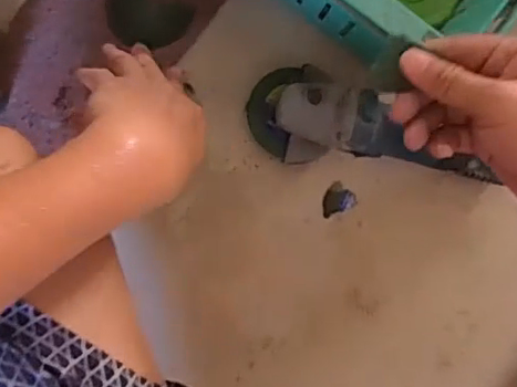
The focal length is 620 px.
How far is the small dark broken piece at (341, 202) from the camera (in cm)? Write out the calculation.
Endpoints: (339, 181), (339, 214)
Real size ≈ 3.9 cm
Apparent size = 214 - 181 = 33 px
Depth = focal length × real size / apparent size = 620 × 3.9 / 33 = 73.3 cm
